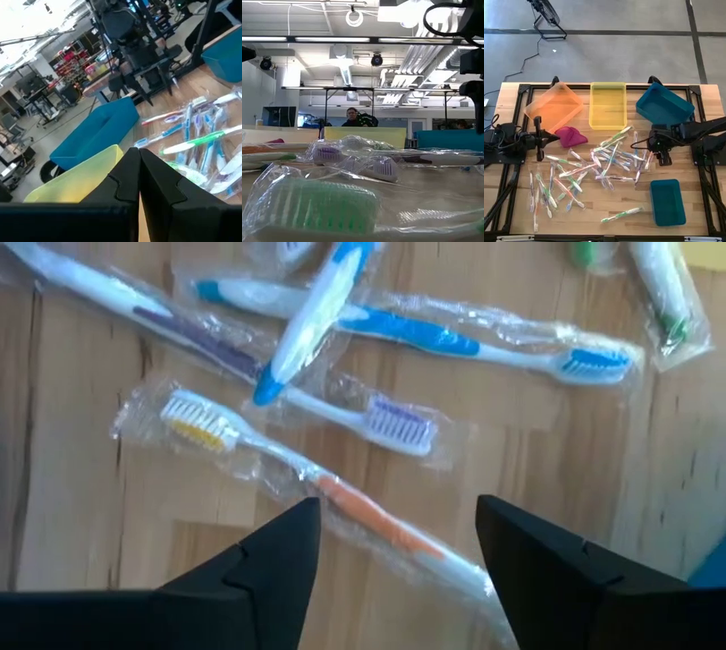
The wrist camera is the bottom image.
Operator: Work out where to send the fingers, relative to themselves, to reach the wrapped orange-handled toothbrush near (369, 517). Reply in plain English.
Robot: Should be 11 millimeters to the left, 25 millimeters down and 34 millimeters forward.
